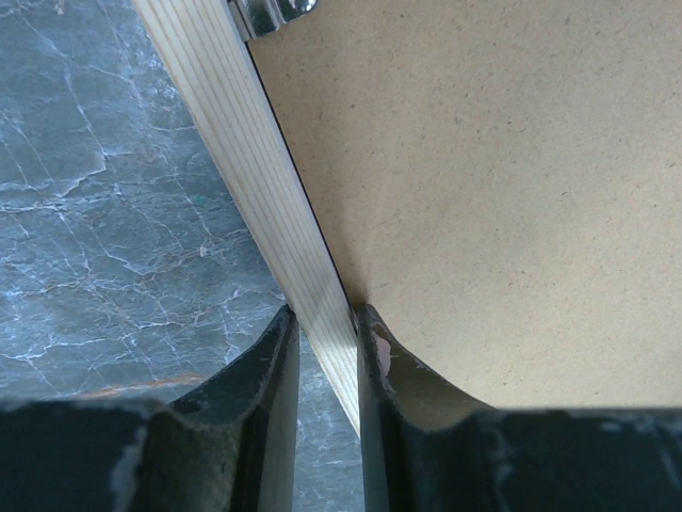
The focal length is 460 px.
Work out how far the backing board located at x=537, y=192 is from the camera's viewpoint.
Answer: 5.9 inches
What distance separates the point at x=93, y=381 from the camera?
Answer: 6.8 inches
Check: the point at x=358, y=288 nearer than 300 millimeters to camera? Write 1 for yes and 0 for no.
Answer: 1
